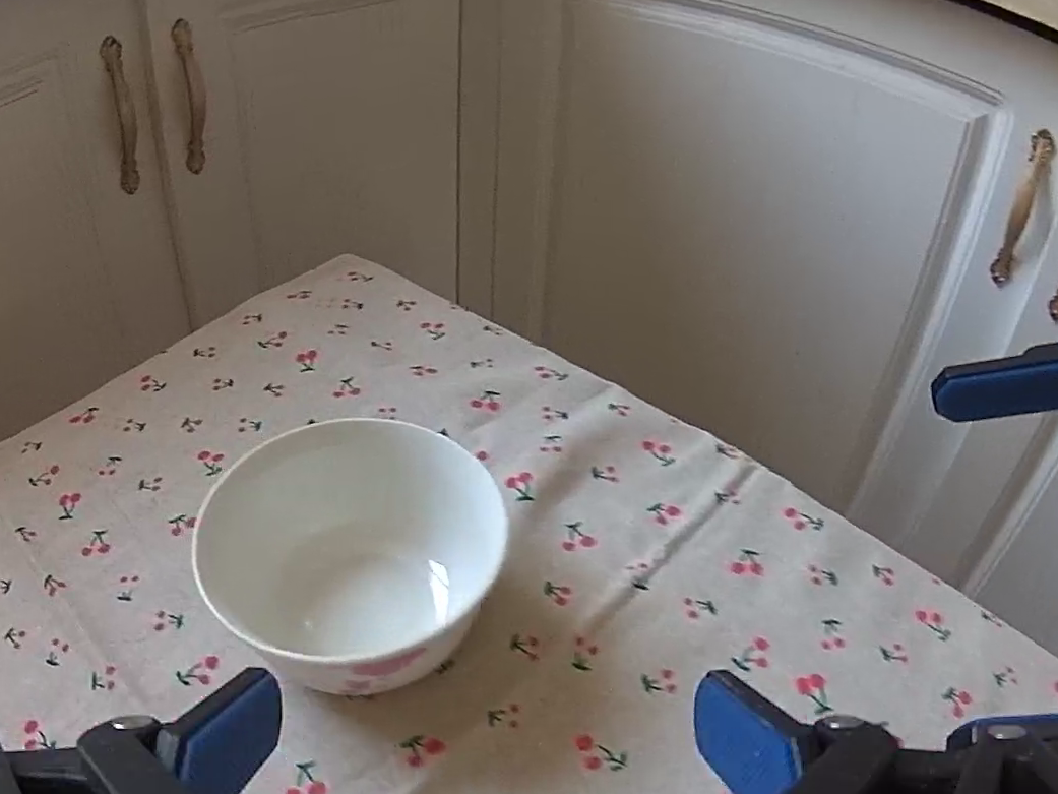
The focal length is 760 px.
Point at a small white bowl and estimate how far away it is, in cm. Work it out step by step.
Position in the image: (348, 549)
Endpoints: (257, 650), (451, 440)
Span in pixels = √((451 − 257)² + (650 − 440)²) = 286 px
True span ≈ 10.7 cm
Distance = focal length × true span / span in pixels = 760 × 10.7 / 286 = 28.4 cm
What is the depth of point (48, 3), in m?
0.408
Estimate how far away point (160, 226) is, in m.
0.610
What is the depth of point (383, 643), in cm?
28.4
